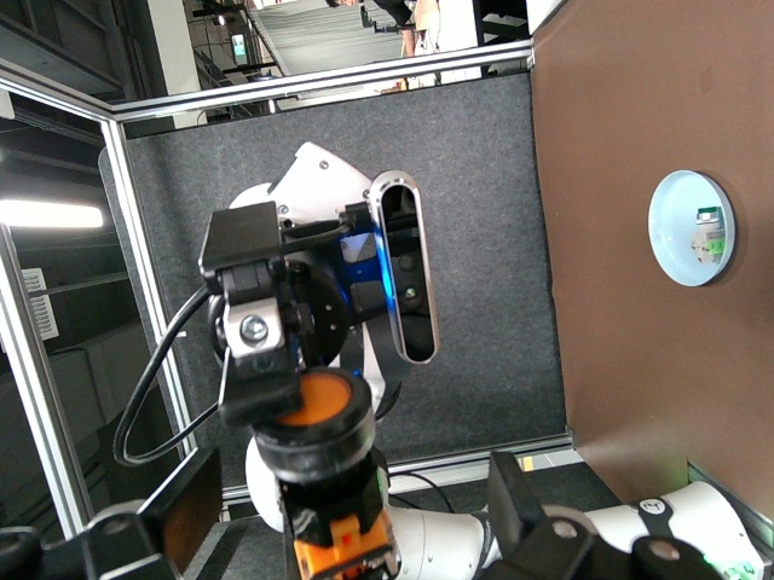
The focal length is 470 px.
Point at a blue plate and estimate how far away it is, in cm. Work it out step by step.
Position in the image: (691, 227)
Edges: (692, 170), (692, 286)
Apparent span = 286 - 170 = 116 px
Physical span ~ 18.1 cm
Distance from the camera = focal length * physical span / apparent span = 470 * 18.1 / 116 = 73.3 cm
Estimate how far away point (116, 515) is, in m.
0.110
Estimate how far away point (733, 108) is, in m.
0.631
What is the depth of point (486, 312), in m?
1.461
